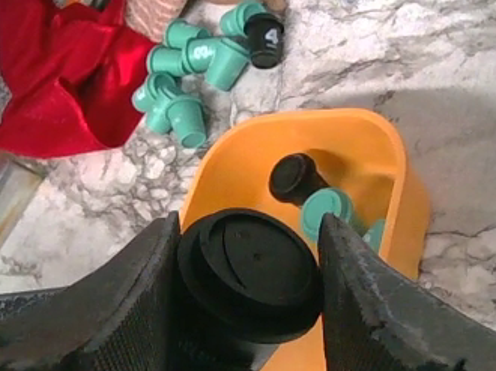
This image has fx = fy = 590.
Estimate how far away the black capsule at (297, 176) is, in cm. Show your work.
Actual span ≈ 3.5 cm
Edge pixels: (272, 195), (314, 165)
Span in pixels = √((314 - 272)² + (195 - 165)²) = 52 px
Distance = focal length × actual span / span in pixels = 590 × 3.5 / 52 = 39.7 cm
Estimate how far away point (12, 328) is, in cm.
8.0
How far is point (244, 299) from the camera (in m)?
0.125
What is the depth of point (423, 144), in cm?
39.4
